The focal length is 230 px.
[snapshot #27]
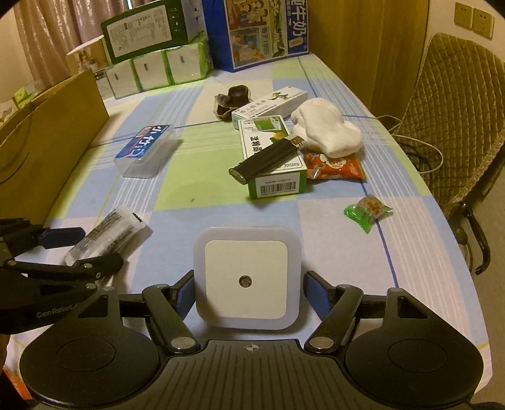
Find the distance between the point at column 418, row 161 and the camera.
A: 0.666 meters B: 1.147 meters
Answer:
A
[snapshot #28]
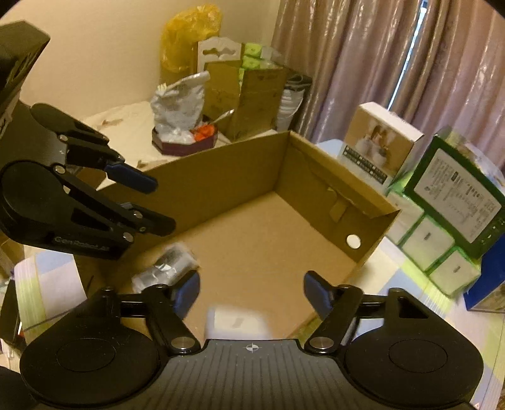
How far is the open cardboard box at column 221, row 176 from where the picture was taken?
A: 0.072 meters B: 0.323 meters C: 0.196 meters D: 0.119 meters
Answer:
B
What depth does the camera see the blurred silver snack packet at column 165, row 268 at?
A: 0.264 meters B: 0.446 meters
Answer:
A
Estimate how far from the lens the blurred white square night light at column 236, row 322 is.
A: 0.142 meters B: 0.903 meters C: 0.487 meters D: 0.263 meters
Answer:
D
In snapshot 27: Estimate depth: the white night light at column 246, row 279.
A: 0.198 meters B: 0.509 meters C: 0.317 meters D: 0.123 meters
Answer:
D
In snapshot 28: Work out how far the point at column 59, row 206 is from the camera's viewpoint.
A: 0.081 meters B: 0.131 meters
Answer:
A
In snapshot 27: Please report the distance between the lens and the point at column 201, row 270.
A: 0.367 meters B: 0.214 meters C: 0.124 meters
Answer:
C
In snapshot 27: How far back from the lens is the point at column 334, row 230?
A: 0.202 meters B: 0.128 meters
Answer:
A
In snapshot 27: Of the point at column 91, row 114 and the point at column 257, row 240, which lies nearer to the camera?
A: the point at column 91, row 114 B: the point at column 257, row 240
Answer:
B
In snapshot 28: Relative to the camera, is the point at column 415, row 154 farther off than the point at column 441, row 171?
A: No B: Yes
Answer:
B
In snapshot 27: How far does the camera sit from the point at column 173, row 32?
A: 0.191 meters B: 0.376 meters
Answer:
B
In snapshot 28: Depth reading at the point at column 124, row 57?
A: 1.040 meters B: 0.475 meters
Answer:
A
